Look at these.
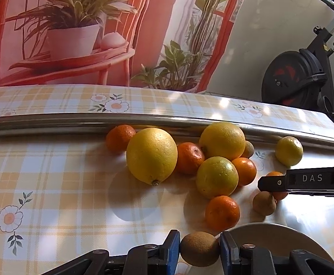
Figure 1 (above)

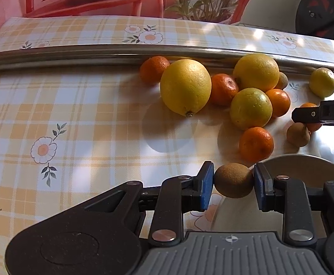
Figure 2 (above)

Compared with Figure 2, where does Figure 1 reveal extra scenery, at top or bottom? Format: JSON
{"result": "top"}
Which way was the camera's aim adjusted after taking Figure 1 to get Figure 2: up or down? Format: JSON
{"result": "down"}
